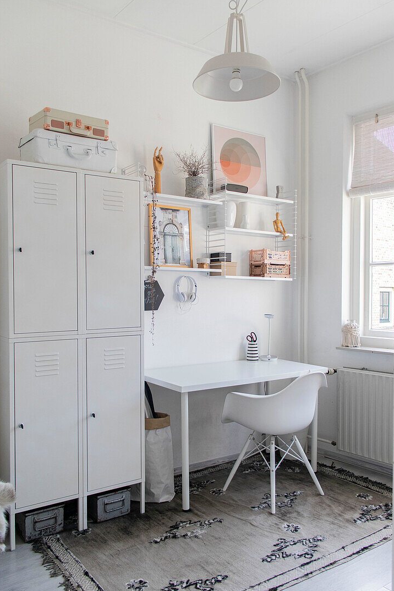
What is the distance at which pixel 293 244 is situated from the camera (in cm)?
399

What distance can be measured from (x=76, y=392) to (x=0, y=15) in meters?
2.10

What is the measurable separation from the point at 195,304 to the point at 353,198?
147cm

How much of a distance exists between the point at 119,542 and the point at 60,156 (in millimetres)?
1980

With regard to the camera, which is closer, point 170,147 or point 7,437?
point 7,437

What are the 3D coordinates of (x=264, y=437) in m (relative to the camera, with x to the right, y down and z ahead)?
(0.55, 1.15, 3.96)

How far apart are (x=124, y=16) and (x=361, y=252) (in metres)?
2.30

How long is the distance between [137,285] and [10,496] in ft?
4.30

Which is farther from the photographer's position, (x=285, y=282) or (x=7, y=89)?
(x=285, y=282)

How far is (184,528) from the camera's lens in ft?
8.50

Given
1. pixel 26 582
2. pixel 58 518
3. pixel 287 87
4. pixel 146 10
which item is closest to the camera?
pixel 26 582

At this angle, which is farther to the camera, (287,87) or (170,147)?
(287,87)

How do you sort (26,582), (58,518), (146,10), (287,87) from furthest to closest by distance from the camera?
(287,87)
(146,10)
(58,518)
(26,582)

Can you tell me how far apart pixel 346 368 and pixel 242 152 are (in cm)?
180

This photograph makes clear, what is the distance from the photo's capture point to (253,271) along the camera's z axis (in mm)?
3718

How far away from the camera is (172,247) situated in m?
3.31

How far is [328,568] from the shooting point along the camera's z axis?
2235 millimetres

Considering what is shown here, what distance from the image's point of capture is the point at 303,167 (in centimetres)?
398

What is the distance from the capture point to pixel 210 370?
128 inches

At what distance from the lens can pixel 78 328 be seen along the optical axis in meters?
2.55

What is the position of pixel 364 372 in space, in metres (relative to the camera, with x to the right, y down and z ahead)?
(1.18, 0.54, 3.47)

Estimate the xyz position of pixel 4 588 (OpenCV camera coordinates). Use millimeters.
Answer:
(-818, 1247, 2080)

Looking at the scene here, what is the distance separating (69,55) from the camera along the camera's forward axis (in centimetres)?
294
